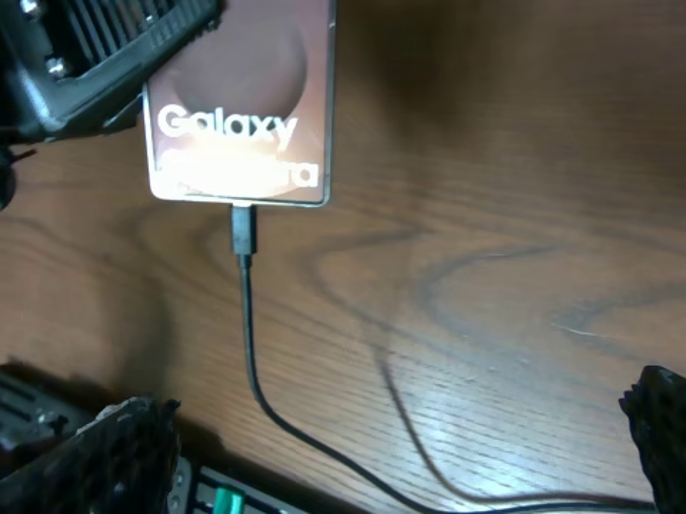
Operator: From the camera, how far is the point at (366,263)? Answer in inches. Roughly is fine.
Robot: roughly 13 in
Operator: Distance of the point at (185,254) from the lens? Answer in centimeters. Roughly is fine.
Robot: roughly 42 cm
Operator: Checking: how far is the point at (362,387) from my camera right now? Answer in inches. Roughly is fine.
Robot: roughly 13 in
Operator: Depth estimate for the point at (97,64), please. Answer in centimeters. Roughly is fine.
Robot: roughly 18 cm
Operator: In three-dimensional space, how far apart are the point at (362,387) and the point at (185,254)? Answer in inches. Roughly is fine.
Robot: roughly 8 in
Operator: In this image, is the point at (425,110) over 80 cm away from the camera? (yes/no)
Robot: no
